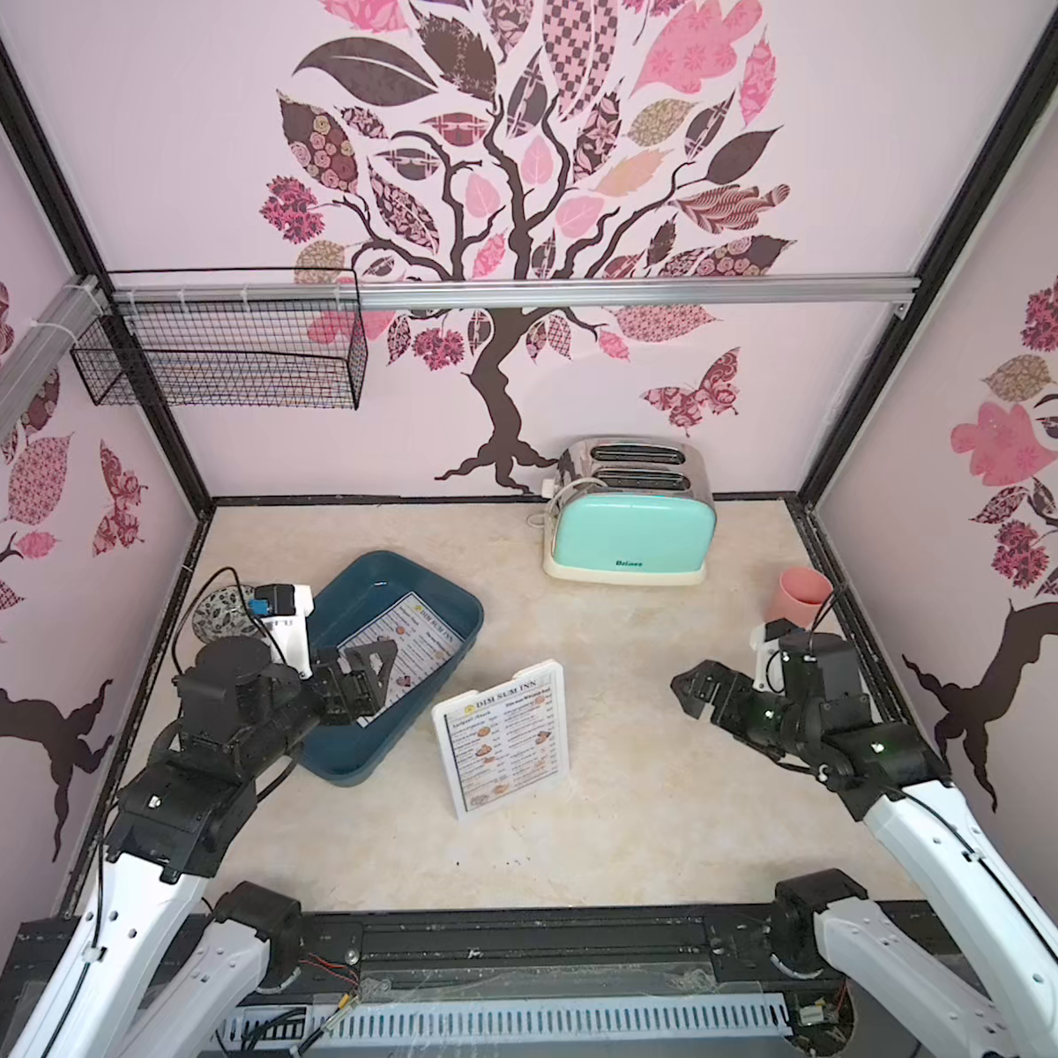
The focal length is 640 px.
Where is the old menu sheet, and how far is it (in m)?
(503, 743), 0.803 m
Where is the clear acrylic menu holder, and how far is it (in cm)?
(509, 741), 80.3 cm
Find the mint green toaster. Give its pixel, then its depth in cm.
(626, 509), 99.4 cm
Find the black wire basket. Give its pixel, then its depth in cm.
(296, 337), 96.4 cm
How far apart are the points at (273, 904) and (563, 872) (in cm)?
35.8
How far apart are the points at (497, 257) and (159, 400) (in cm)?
60.0
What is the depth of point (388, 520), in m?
1.211
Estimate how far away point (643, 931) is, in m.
0.776
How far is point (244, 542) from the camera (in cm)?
117.4
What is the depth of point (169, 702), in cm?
96.3
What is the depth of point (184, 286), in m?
0.931
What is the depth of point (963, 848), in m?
0.480
